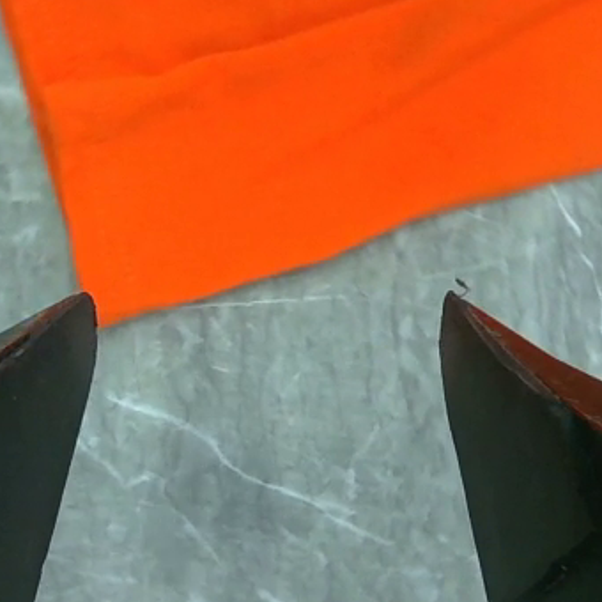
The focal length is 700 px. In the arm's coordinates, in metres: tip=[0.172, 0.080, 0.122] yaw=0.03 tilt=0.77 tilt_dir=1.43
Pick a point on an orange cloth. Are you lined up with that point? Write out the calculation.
Orange cloth: at (307, 29)
Going straight down, the gripper lands at: (229, 242)
Error right in the image ≈ 0.029 m
Error up in the image ≈ 0.078 m
Image right, in the arm's axes = (cos(yaw), sin(yaw)) = (cos(0.03), sin(0.03)) = (1.000, 0.030)
Image up, in the arm's axes = (-sin(yaw), cos(yaw)) = (-0.030, 1.000)
Move = error right × image right + error up × image up = 0.029 × (1.000, 0.030) + 0.078 × (-0.030, 1.000) = (0.027, 0.079) m
Goal = tip + move = (0.172, 0.080) + (0.027, 0.079) = (0.199, 0.159) m
Distance to move = √(0.027² + 0.079²) = 0.083 m
Lined up (within 0.02 m)? 0.083 ≥ 0.02, so no
